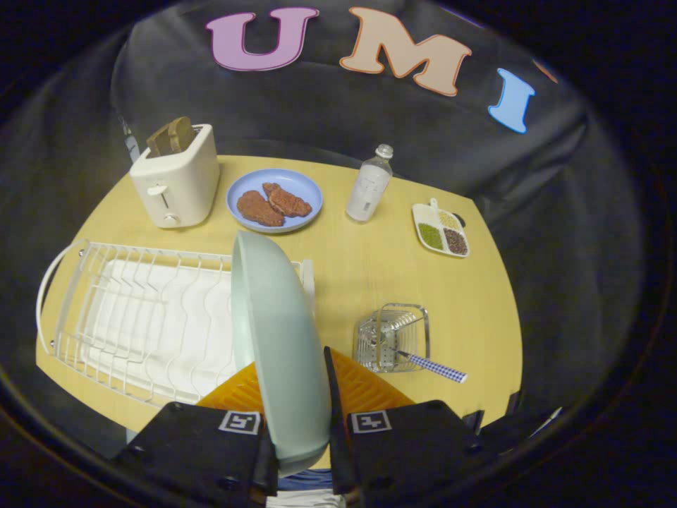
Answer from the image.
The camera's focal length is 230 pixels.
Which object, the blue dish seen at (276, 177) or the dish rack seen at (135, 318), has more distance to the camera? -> the blue dish
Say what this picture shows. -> It shows a gripper holding a pale green dish over a yellow table set with kitchen items, in front of a dark backdrop with colorful letters.
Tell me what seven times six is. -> Seven times six is 42.
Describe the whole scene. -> A gripper with orange fingers holds a pale green dish above a light yellow table. On the table are a white dish rack, a toaster with bread in it, a blue plate with two brown pieces that look like meat, a bottle, a small divided tray and a wire basket holding a utensil with a checked handle. Behind the table, large colorful letters are fixed to a dark backdrop.
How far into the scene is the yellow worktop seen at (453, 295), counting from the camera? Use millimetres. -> 444 millimeters
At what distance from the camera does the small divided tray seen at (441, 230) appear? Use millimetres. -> 531 millimeters
